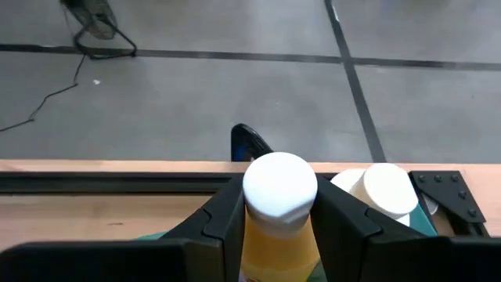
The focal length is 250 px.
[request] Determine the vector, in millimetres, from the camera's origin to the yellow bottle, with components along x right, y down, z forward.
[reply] 10, 48, 103
